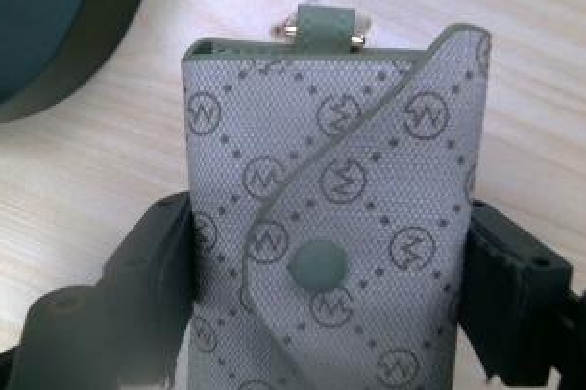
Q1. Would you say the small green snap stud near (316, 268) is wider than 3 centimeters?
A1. No

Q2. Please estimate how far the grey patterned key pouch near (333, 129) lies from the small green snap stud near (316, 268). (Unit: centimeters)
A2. 2.5 centimeters

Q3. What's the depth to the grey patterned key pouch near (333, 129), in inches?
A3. 2.9 inches

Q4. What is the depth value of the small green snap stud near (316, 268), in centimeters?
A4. 7.6 centimeters

